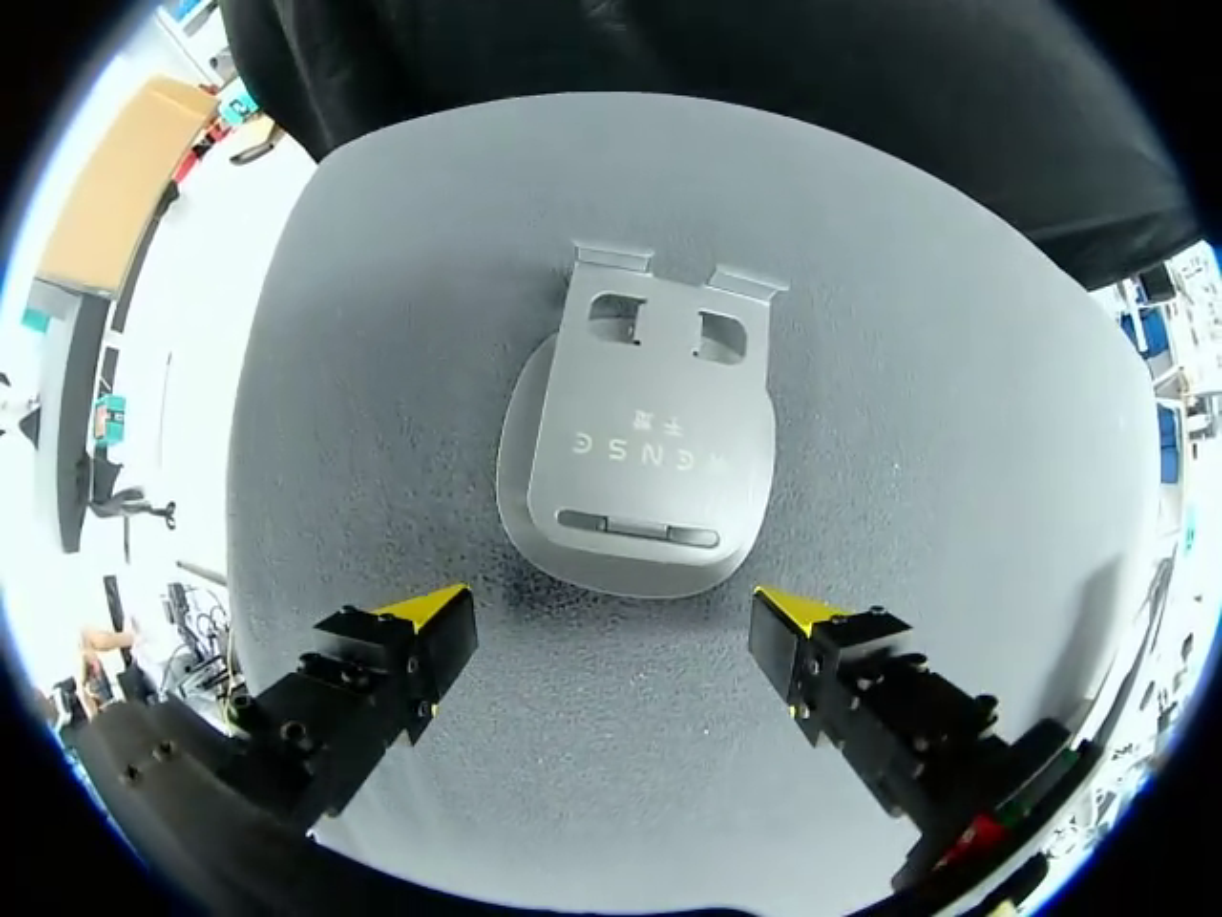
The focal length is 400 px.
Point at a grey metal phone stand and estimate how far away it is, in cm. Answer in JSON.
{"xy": [640, 449], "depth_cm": 10.2}
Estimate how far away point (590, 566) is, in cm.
11.6
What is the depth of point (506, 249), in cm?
12.4
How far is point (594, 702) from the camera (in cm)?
11.4
